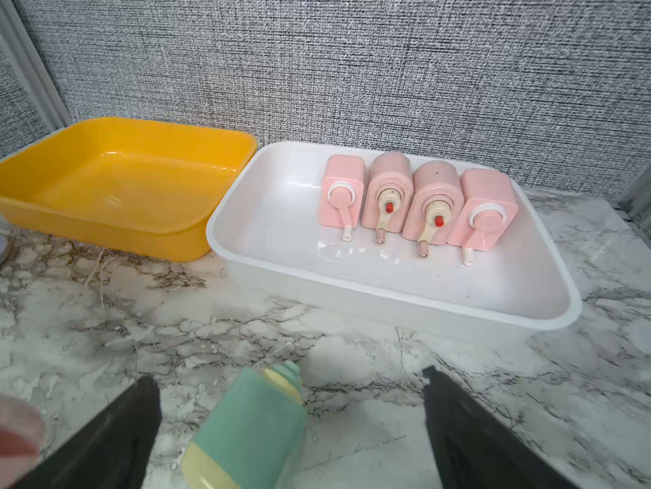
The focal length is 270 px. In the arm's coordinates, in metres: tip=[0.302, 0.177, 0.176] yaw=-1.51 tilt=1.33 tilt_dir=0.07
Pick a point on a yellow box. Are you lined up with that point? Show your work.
Yellow box: at (100, 237)
Spot straight below the gripper: (295, 467)
Error right in the image ≈ -0.246 m
Error up in the image ≈ 0.218 m
Image right, in the arm's axes = (cos(yaw), sin(yaw)) = (cos(-1.51), sin(-1.51)) = (0.061, -0.998)
Image up, in the arm's axes = (-sin(yaw), cos(yaw)) = (0.998, 0.061)
Move = error right × image right + error up × image up = -0.246 × (0.061, -0.998) + 0.218 × (0.998, 0.061) = (0.203, 0.259) m
Target = tip + move = (0.302, 0.177) + (0.203, 0.259) = (0.505, 0.436) m
Length of the move = √(0.203² + 0.259²) = 0.329 m
Lined up (within 0.02 m)? 0.329 ≥ 0.02, so no
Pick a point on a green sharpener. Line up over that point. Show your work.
Green sharpener: at (251, 427)
Spot straight below the gripper: (295, 467)
Error right in the image ≈ -0.026 m
Error up in the image ≈ 0.016 m
Image right, in the arm's axes = (cos(yaw), sin(yaw)) = (cos(-1.51), sin(-1.51)) = (0.061, -0.998)
Image up, in the arm's axes = (-sin(yaw), cos(yaw)) = (0.998, 0.061)
Move = error right × image right + error up × image up = -0.026 × (0.061, -0.998) + 0.016 × (0.998, 0.061) = (0.014, 0.027) m
Target = tip + move = (0.302, 0.177) + (0.014, 0.027) = (0.316, 0.204) m
Length of the move = √(0.014² + 0.027²) = 0.030 m
Lined up before moving (within 0.02 m)? 0.030 ≥ 0.02, so no
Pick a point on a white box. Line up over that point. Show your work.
White box: at (416, 316)
Spot straight below the gripper: (295, 467)
Error right in the image ≈ 0.114 m
Error up in the image ≈ 0.114 m
Image right, in the arm's axes = (cos(yaw), sin(yaw)) = (cos(-1.51), sin(-1.51)) = (0.061, -0.998)
Image up, in the arm's axes = (-sin(yaw), cos(yaw)) = (0.998, 0.061)
Move = error right × image right + error up × image up = 0.114 × (0.061, -0.998) + 0.114 × (0.998, 0.061) = (0.121, -0.107) m
Target = tip + move = (0.302, 0.177) + (0.121, -0.107) = (0.423, 0.070) m
Length of the move = √(0.121² + (-0.107)²) = 0.162 m
Lined up before moving (within 0.02 m)? 0.162 ≥ 0.02, so no
